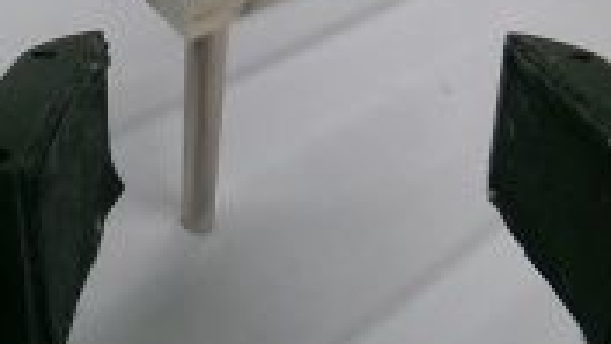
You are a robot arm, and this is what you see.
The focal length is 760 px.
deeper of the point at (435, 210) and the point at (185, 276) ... the point at (435, 210)
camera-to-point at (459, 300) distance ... 5.8 inches
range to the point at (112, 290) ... 5.0 inches
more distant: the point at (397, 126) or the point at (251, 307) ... the point at (397, 126)
